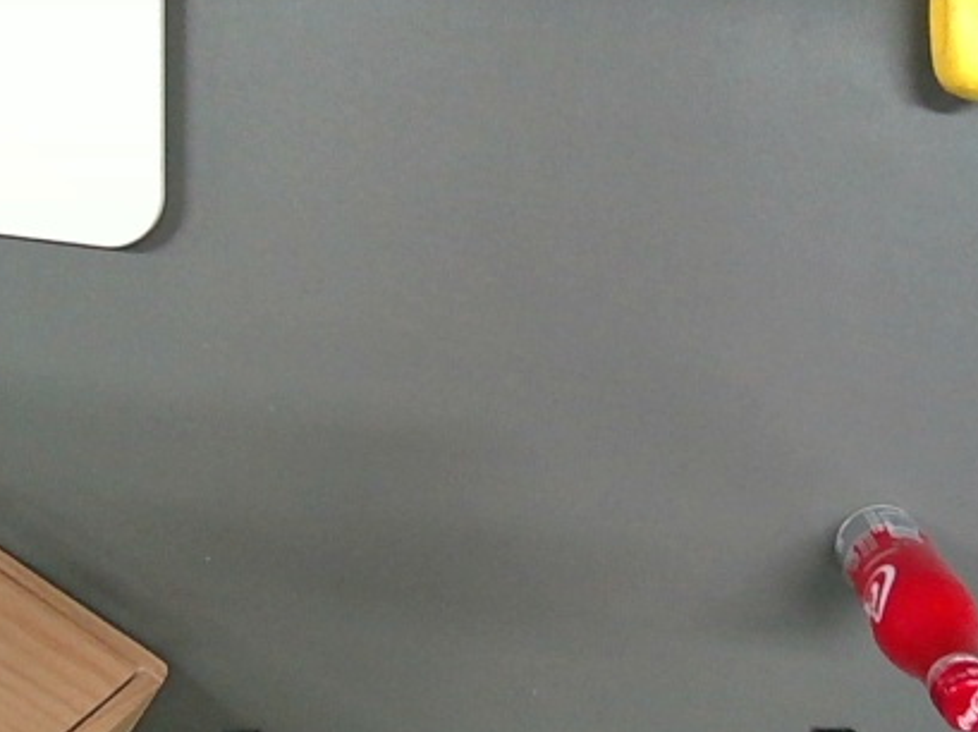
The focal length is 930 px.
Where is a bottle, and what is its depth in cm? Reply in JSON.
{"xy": [921, 611], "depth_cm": 42.8}
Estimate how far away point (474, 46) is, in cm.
50.0
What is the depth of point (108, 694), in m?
0.55
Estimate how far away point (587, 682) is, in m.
0.59
